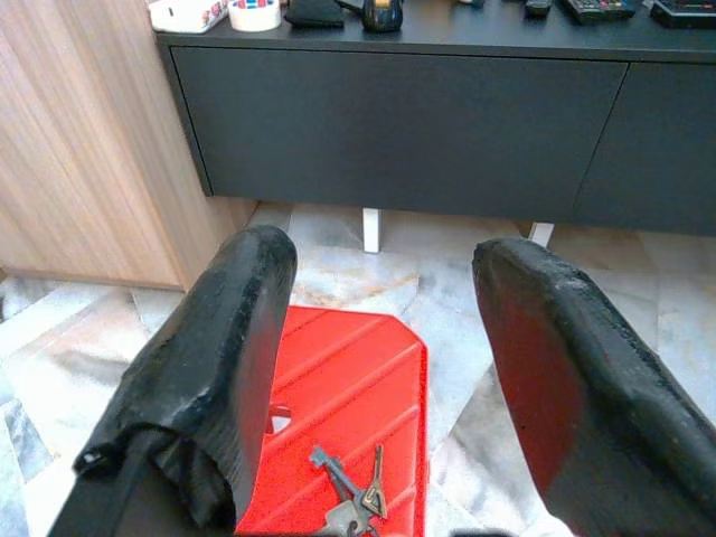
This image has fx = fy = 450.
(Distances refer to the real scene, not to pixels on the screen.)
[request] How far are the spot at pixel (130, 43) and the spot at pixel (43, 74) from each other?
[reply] Roughly 0.139 m
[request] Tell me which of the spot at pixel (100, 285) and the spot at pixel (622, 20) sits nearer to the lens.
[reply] The spot at pixel (622, 20)
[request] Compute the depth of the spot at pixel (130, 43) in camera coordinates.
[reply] Roughly 0.735 m
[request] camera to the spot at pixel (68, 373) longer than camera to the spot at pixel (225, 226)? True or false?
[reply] False
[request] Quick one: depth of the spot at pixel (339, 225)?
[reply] Roughly 1.280 m
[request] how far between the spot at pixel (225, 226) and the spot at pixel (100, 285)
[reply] Roughly 0.349 m
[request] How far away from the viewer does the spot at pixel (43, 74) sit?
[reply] Roughly 0.679 m
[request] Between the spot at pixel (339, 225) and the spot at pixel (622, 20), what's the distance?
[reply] Roughly 0.783 m
